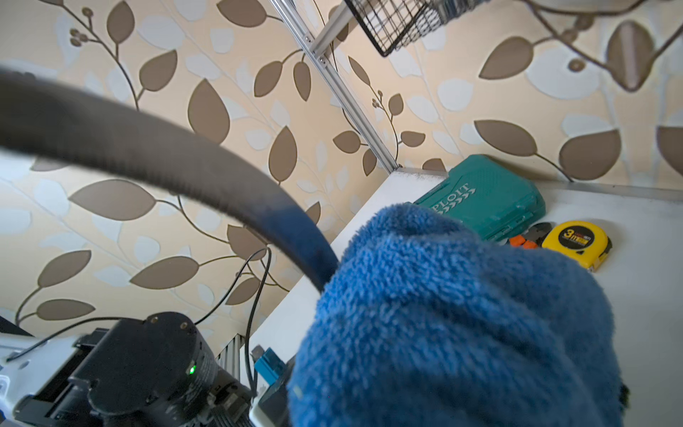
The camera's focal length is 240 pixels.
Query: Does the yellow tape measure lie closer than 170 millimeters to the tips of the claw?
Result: no
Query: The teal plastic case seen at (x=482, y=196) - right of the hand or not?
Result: yes
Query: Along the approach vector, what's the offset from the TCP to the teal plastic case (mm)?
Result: approximately 318 millimeters
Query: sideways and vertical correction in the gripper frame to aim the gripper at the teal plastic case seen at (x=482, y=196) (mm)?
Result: right by 231 millimeters; down by 79 millimeters
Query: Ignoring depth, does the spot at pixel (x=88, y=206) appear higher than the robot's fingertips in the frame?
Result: yes
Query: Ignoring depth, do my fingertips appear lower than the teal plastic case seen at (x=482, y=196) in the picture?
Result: yes
